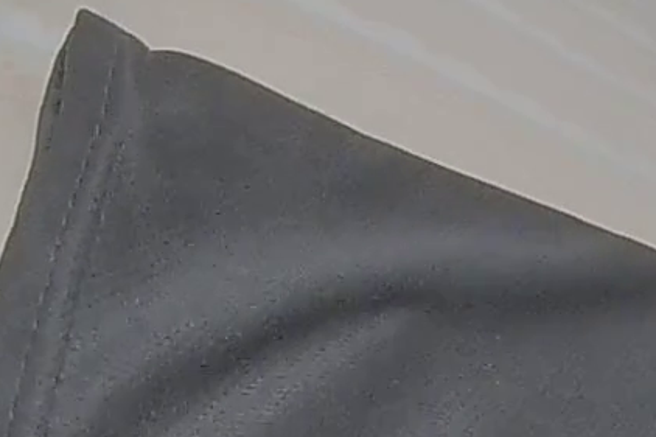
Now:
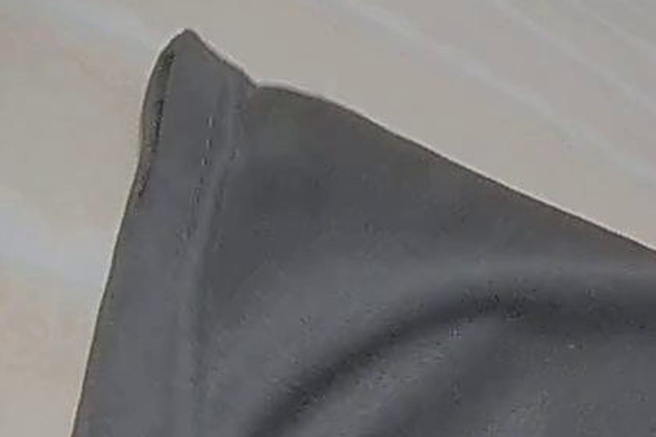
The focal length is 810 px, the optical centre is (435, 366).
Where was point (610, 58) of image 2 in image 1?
[554, 24]
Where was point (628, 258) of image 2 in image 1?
[560, 241]
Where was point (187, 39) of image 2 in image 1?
[84, 21]
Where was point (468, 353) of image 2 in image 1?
[376, 359]
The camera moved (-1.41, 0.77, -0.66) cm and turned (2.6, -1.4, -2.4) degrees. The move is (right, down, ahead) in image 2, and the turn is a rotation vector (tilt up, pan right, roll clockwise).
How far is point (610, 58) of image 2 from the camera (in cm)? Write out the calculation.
Match in image 1: (554, 24)
Lens distortion: too large to triangulate
Estimated depth ≈ 38.5 cm
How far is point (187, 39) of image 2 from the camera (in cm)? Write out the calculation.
Match in image 1: (84, 21)
Lens distortion: too large to triangulate
Estimated depth ≈ 17.4 cm
